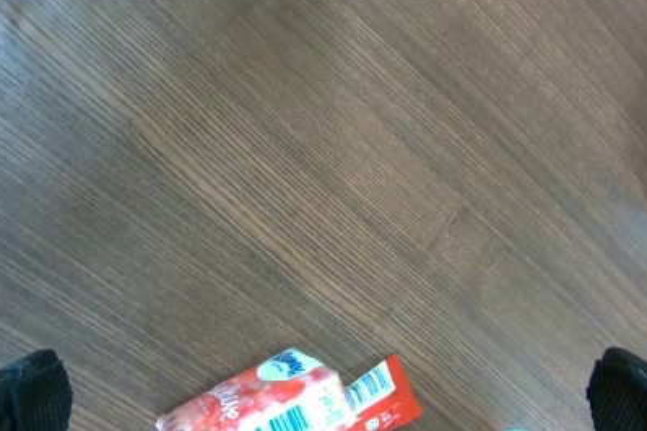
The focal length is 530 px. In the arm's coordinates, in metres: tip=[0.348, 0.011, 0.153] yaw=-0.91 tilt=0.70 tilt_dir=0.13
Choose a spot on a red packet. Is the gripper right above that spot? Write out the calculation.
Red packet: pixel (381, 396)
Going straight down, the gripper lands at: (191, 306)
Error right in the picture ~ 0.097 m
Error up in the picture ~ -0.046 m
Picture right, in the arm's axes = (cos(yaw), sin(yaw)) = (cos(-0.91), sin(-0.91)) = (0.614, -0.790)
Picture up, in the arm's axes = (-sin(yaw), cos(yaw)) = (0.790, 0.614)
Move = error right * picture right + error up * picture up = 0.097 * (0.614, -0.790) + (-0.046) * (0.790, 0.614) = (0.023, -0.105) m
Target = tip + move = (0.348, 0.011) + (0.023, -0.105) = (0.371, -0.094) m
Distance to move = sqrt(0.023**2 + (-0.105)**2) = 0.107 m
Lined up (within 0.02 m)? 0.107 >= 0.02, so no
